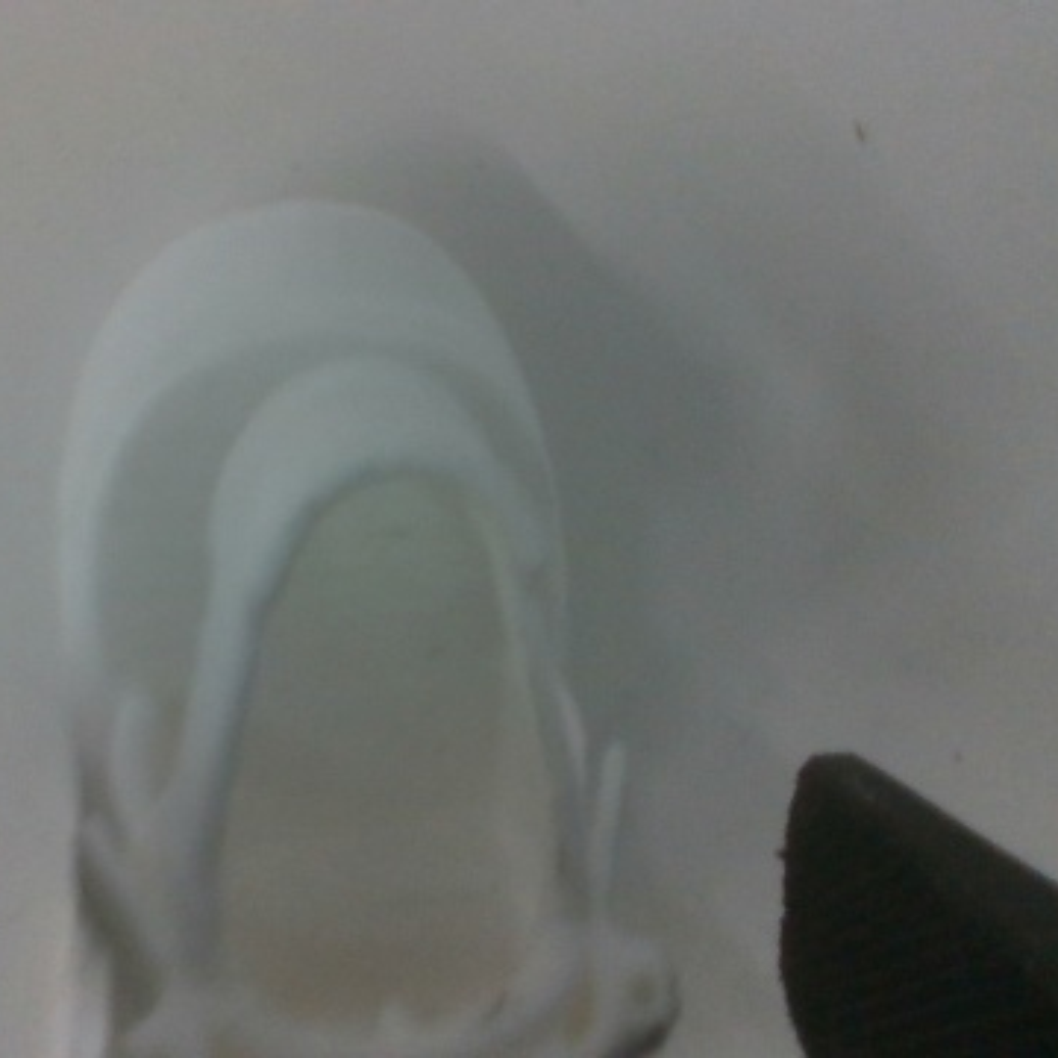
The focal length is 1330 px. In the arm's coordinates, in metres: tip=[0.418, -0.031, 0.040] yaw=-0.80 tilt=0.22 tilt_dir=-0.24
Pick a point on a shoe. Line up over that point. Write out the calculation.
Shoe: pixel (339, 589)
Going straight down, the gripper lands at: (350, 761)
Gap right in the image ≈ 0.000 m
Gap up in the image ≈ 0.018 m
Image right, in the arm's axes = (cos(yaw), sin(yaw)) = (cos(-0.80), sin(-0.80)) = (0.697, -0.717)
Image up, in the arm's axes = (-sin(yaw), cos(yaw)) = (0.717, 0.697)
Move = gap right × image right + gap up × image up = 0.000 × (0.697, -0.717) + 0.018 × (0.717, 0.697) = (0.013, 0.013) m
Target = tip + move = (0.418, -0.031) + (0.013, 0.013) = (0.431, -0.018) m
Distance to move = √(0.013² + 0.013²) = 0.018 m
Lined up to begin with (within 0.02 m)? 0.018 < 0.02, so yes
